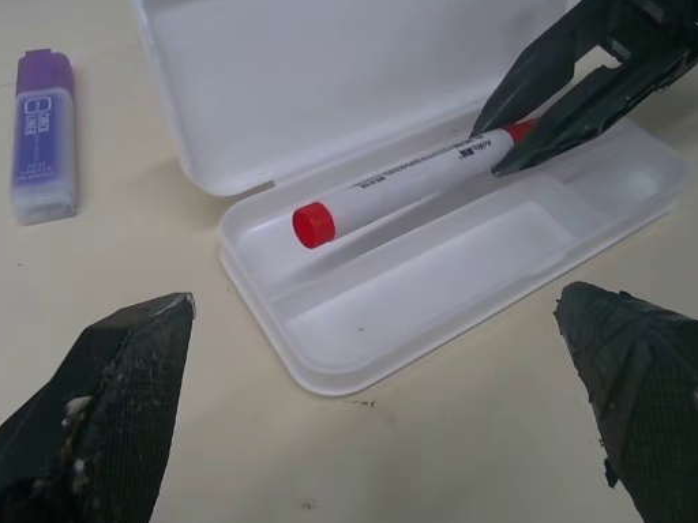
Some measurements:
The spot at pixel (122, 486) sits 68 millimeters from the camera.
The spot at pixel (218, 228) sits 215 millimeters from the camera.
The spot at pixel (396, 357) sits 189 millimeters from the camera.
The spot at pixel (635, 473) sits 80 millimeters from the camera.
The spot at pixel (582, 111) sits 195 millimeters from the camera.
